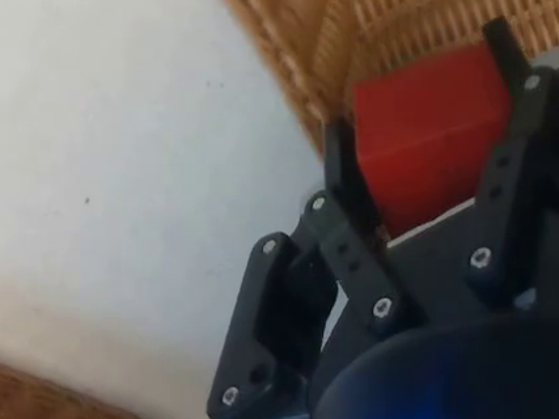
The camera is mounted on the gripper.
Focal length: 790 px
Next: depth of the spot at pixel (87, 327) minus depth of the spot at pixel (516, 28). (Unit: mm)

132 millimeters farther.

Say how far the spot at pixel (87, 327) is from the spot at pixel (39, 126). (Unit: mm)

About 135 millimeters, straight-line.

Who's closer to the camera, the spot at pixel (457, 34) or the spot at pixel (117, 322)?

It looks like the spot at pixel (457, 34) is nearer.

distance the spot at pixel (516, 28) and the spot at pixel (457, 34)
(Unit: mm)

Roughly 26 millimeters.

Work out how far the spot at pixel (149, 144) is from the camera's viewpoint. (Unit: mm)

Maybe 399 millimeters.

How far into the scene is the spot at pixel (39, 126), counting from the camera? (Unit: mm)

394 millimeters, roughly.

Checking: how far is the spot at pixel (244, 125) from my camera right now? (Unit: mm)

Its depth is about 391 millimeters.

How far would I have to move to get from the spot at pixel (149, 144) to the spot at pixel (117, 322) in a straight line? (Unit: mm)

Around 125 millimeters.

